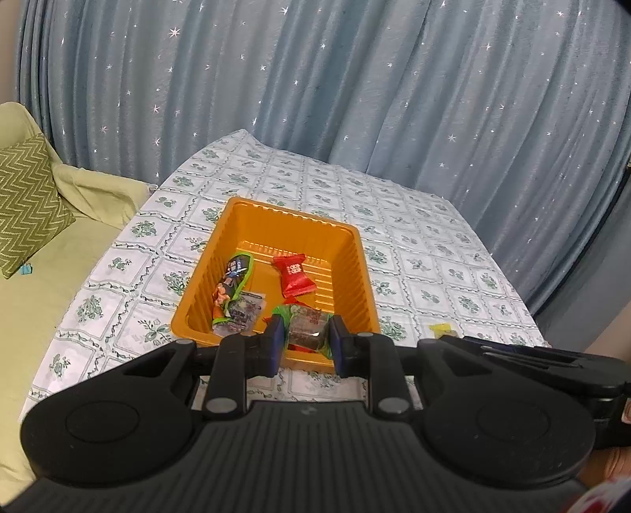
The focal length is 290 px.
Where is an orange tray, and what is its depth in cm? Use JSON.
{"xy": [264, 230], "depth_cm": 47.6}
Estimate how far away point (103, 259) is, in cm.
36.5
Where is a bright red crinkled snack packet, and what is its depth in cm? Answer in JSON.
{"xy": [296, 283], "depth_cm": 41.0}
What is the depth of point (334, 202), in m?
0.689
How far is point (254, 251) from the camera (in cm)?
46.8
